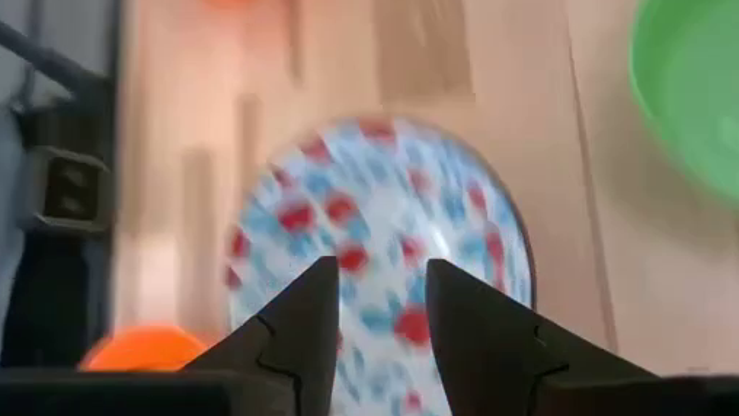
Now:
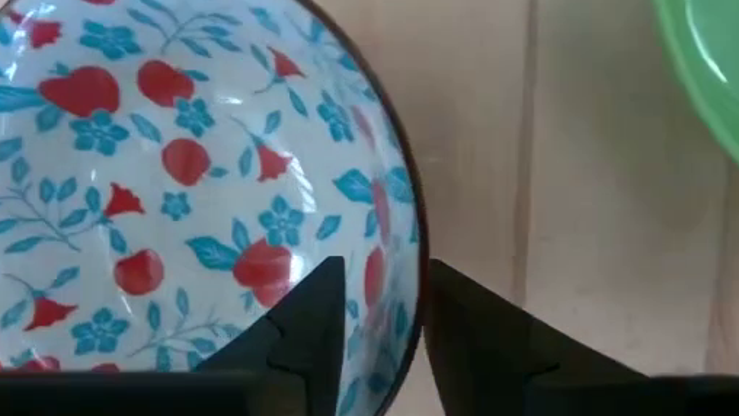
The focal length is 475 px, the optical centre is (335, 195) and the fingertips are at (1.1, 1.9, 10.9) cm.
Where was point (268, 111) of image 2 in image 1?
[407, 217]
